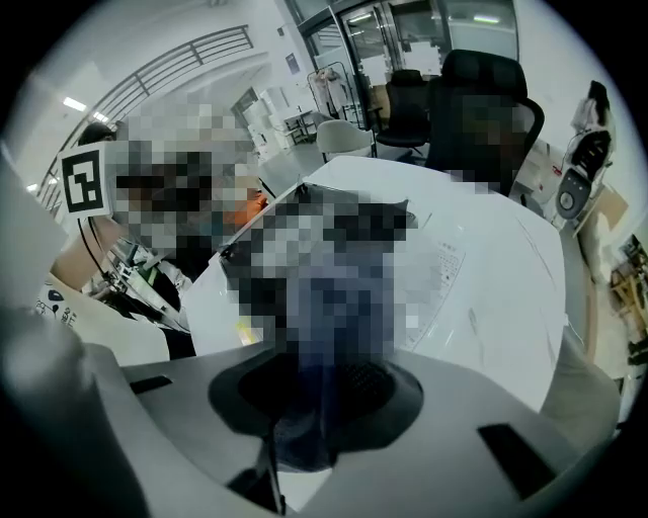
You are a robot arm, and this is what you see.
the spot at [302, 332] depth (from camera) ... 0.098 m.
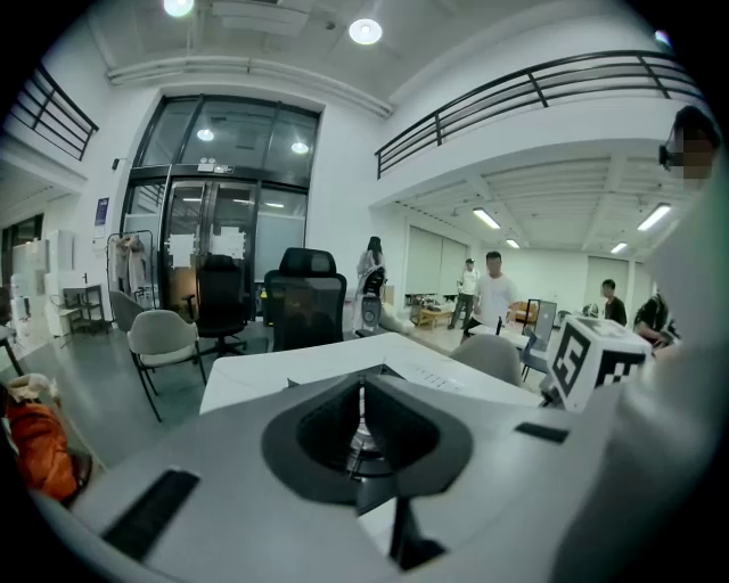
the spot at [519, 278] depth (from camera) ... 4.514 m.
